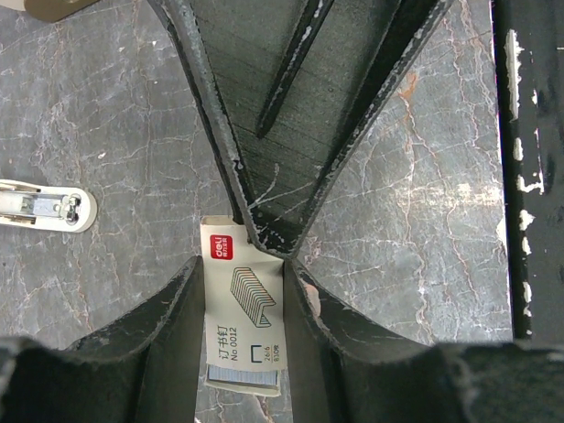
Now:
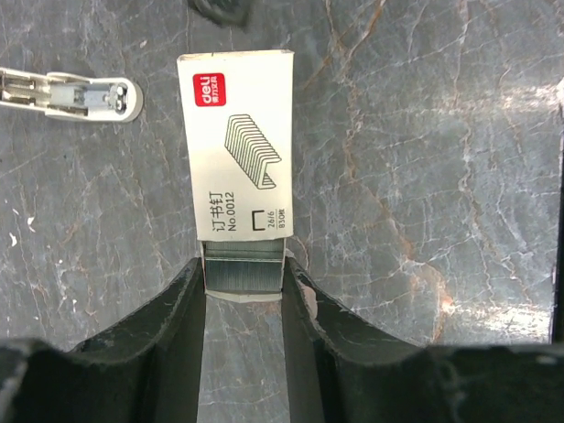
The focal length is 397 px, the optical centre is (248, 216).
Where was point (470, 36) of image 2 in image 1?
[417, 175]
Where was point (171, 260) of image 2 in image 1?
hidden
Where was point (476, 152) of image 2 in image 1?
[430, 284]
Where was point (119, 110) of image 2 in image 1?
[70, 220]
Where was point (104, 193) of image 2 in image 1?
[45, 307]
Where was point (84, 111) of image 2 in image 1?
[32, 219]
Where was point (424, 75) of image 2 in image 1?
[377, 207]
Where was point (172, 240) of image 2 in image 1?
hidden
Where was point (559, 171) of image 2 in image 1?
[509, 307]
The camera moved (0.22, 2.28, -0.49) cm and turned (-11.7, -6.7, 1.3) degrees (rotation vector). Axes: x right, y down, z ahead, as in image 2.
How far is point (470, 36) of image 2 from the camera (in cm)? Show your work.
Same point in image 1: (417, 175)
Lens distortion: small
With the camera's turn undone = (417, 175) rotated by (11.7, 6.7, -1.3) degrees = (483, 80)
Parallax in y = 80 - 36 = 44 px
Pixels from centre = 80 - 216 = -136 px
Depth = (focal length * move down - pixels from centre * move ahead) / parallax = (397 * 2.28 - (-136) * (-0.49)) / 44 = (905.16 - 66.64) / 44 = 838.52 / 44 = 19.1 cm
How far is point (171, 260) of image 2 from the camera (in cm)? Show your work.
Same point in image 1: hidden, so can't triangulate
Depth: about 25.2 cm
